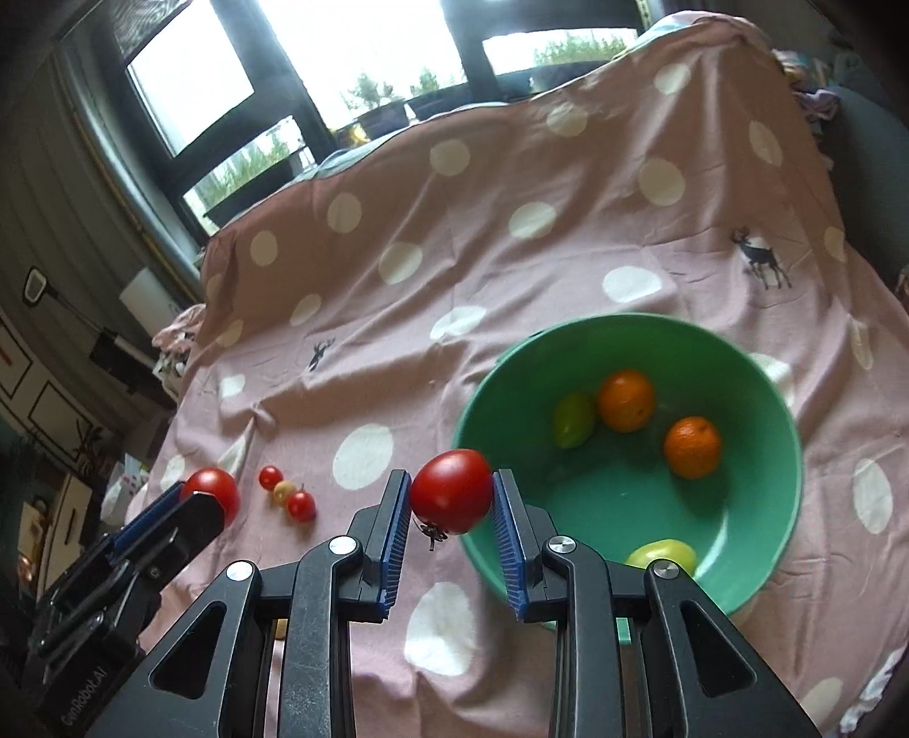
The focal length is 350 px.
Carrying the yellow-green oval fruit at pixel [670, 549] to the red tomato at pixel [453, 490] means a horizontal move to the left in the frame.
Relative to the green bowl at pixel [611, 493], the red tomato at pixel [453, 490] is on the left in the image.
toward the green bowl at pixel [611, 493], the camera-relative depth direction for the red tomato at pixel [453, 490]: farther
